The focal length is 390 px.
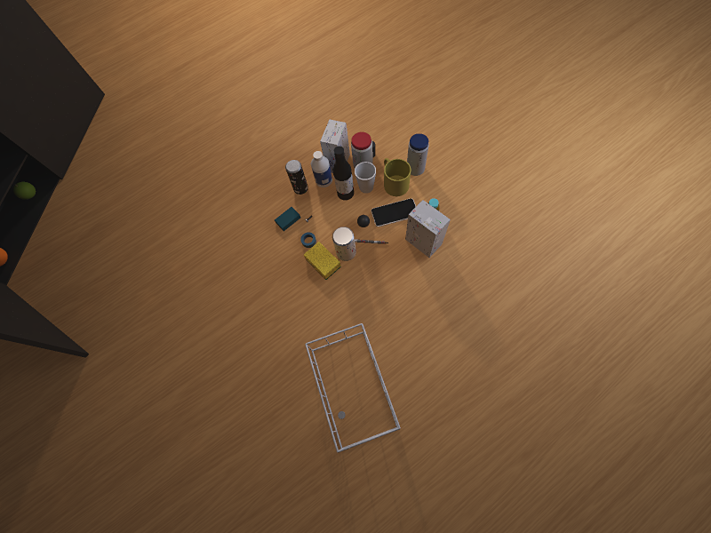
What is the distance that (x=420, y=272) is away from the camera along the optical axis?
1.23 metres

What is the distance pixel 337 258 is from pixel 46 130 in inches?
45.01

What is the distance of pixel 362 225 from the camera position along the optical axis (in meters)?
1.27

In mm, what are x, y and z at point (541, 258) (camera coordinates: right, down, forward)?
(590, -27, 1222)

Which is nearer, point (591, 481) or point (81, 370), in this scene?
point (591, 481)

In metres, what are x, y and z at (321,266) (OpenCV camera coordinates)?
(-0.108, -0.001, 1.218)

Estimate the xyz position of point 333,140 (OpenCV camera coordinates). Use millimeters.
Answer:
(-70, -406, 1243)

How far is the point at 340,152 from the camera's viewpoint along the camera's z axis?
1142mm

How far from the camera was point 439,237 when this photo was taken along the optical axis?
115.5 cm

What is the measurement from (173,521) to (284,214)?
3.053ft

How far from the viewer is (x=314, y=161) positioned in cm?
127.1

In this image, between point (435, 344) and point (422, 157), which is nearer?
point (435, 344)

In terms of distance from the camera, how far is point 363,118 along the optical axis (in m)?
1.48

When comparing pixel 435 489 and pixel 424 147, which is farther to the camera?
pixel 424 147

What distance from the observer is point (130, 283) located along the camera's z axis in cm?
128.0

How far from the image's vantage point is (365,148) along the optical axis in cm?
127.1

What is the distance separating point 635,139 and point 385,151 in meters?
0.89

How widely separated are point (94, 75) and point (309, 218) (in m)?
1.22

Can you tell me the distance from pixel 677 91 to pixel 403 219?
1159mm

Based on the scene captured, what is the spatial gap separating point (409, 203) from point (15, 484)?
4.651ft

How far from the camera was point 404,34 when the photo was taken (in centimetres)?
163.7
